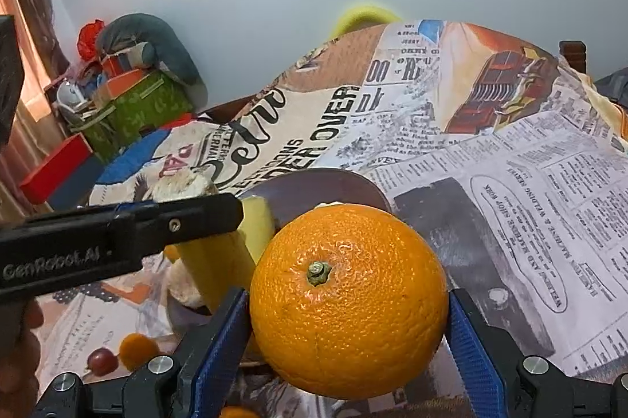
What's the minimum gripper opening that fits around the orange at (347, 287)? Reply in plain English.
The orange at (347, 287) is approximately 6.0 cm in width.
